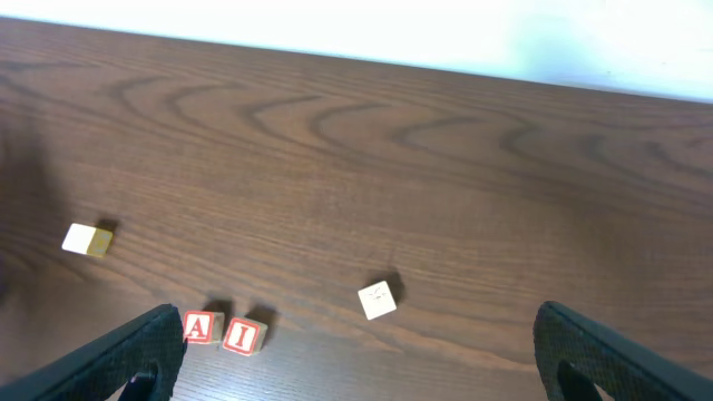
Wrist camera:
If a printed copy of the photo were rotated by 180 degrees twice, where would the cube located at (243, 340) be, left or right?
=> Left.
Suppose this picture is shown in an ordinary, unmirrored preview. Does the block located at (374, 295) appear on the left or right side of the cube located at (243, 340)?
=> Right.
